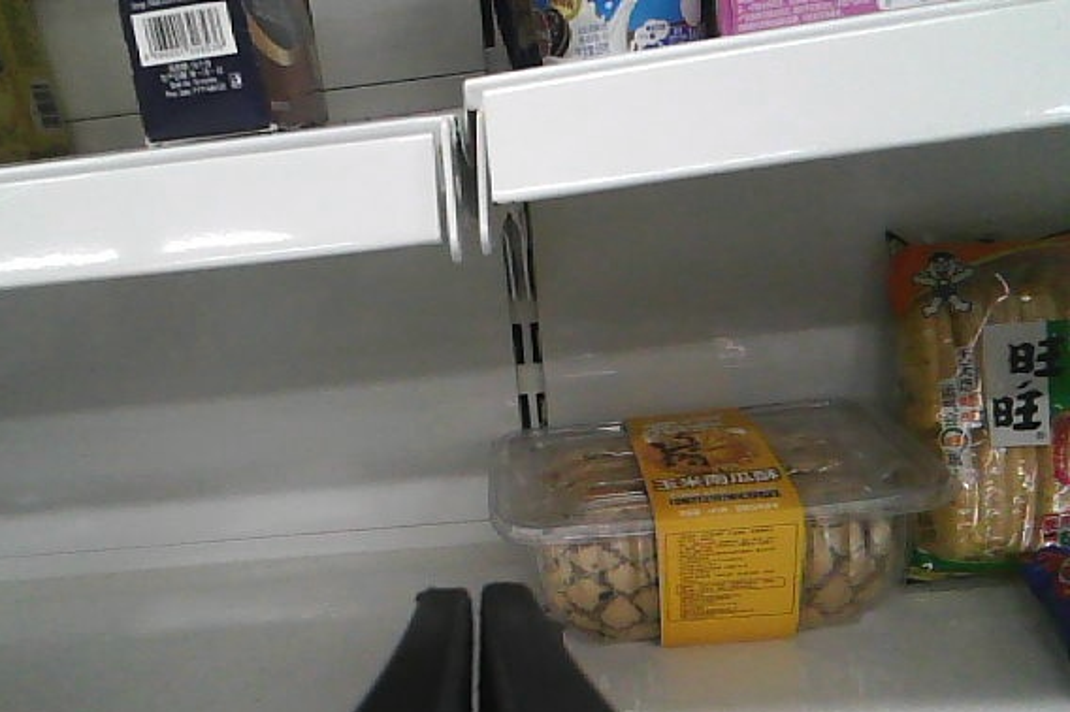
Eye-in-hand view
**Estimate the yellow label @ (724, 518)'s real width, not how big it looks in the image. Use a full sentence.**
Width-wise, the yellow label @ (724, 518) comes in at 7.3 cm.

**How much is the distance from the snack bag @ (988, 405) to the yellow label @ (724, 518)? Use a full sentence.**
The estimated distance from the yellow label @ (724, 518) to the snack bag @ (988, 405) is 18.6 cm.

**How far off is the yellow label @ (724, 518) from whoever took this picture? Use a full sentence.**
Relative to the camera, the yellow label @ (724, 518) sits at a depth of 46.7 cm.

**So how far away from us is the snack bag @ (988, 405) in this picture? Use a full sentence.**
The estimated depth of the snack bag @ (988, 405) from the camera is 52.9 cm.

